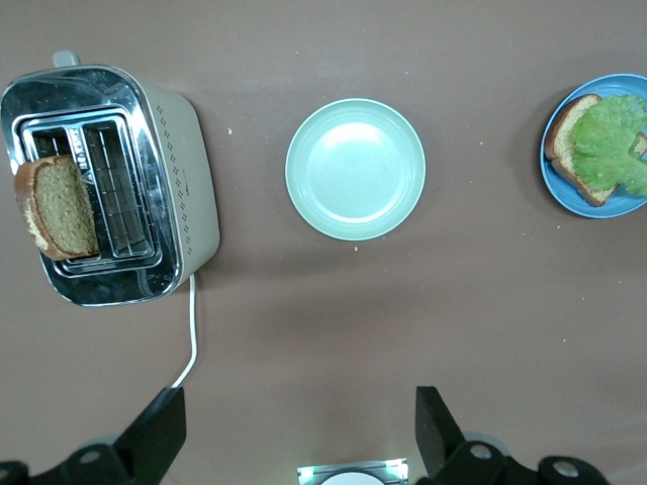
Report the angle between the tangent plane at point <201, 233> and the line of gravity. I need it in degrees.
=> about 1 deg
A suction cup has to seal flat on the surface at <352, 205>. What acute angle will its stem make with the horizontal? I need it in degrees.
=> about 89 deg
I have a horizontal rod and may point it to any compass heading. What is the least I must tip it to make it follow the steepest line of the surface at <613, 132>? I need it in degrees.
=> about 10 deg
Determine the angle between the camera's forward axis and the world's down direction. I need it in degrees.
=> about 12 deg
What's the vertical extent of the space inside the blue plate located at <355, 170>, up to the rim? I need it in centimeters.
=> about 1.8 cm
